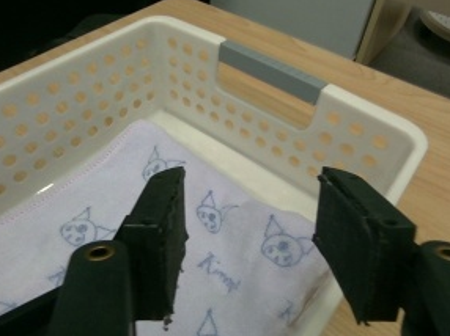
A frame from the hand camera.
Checking: how far is the grey handle bar near [271, 73] from my camera right now, in mm? A rough figure will do. Say it as you would aloud.
Two hundred nineteen millimetres.
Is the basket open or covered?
The basket is open at the top.
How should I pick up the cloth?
Pinch a raised fold of the fabric gently between the fingers and lift it slowly so it doesn't snag on the basket.
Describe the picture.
A black gripper is held over a white plastic basket with a grey handle, which sits on a wooden surface and holds a pale cloth printed with blue cartoon characters.
What's the actual width across the grey handle bar near [271, 73], in mm? A rough figure will do. Say it as you would aloud.
Sixteen millimetres.
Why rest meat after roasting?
Resting lets the juices settle back through the meat, so less runs out when you carve it.
